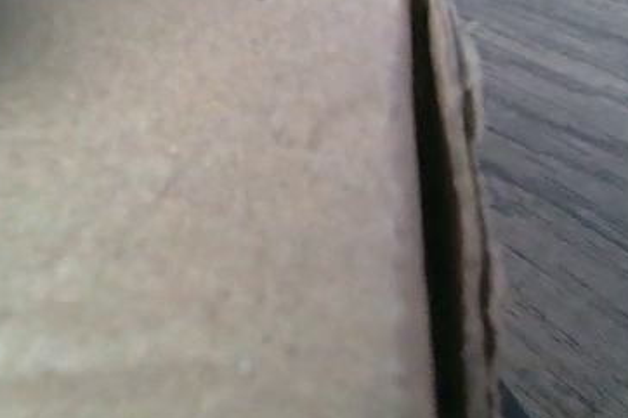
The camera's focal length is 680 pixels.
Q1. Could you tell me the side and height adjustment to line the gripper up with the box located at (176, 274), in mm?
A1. Left 17 millimeters, up 43 millimeters.

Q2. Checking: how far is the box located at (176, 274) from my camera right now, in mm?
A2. About 48 millimeters.

